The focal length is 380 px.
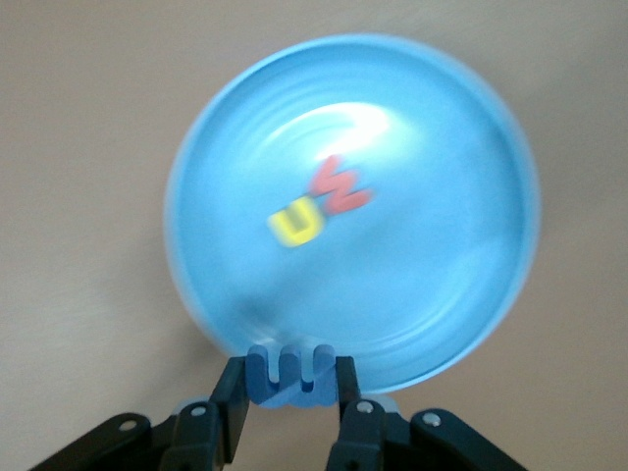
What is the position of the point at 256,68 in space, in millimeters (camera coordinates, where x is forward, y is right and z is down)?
(188, -30, -84)

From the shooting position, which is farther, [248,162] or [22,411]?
[22,411]

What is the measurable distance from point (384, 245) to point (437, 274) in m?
0.037

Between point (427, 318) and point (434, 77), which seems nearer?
point (434, 77)

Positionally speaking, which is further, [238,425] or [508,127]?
[508,127]

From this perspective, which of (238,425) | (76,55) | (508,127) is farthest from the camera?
(76,55)

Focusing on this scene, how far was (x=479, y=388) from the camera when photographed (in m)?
0.250

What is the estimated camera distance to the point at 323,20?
0.207m

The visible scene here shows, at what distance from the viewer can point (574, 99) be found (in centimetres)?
21.2

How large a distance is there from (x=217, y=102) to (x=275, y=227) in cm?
7.5

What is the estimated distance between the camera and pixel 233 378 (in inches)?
5.49

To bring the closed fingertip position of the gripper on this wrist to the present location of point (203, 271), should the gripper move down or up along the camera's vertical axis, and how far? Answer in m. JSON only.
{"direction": "up", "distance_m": 0.040}

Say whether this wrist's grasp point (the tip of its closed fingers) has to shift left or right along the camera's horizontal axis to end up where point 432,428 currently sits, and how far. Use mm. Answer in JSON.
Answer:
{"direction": "right", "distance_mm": 43}

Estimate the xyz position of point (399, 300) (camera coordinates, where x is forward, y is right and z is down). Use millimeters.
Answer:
(232, 51, 39)

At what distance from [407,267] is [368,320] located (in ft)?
0.133

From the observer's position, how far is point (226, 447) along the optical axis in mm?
123

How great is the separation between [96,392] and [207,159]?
0.179 metres

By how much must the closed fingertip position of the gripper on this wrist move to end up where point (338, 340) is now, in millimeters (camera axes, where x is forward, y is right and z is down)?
(72, 24, 5)

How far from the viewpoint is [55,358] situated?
0.250 m

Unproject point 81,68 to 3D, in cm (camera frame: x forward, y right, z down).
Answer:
(21.3, -13.3, -9.6)

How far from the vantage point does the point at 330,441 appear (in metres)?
0.260

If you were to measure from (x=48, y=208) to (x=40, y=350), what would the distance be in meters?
0.097

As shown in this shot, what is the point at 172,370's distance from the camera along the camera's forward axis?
0.822ft

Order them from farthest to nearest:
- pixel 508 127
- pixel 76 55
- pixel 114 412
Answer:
pixel 114 412
pixel 76 55
pixel 508 127

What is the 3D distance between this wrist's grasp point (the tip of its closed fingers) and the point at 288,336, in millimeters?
71

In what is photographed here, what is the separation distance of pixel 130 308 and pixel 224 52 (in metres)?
0.167

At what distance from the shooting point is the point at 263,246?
22.7cm
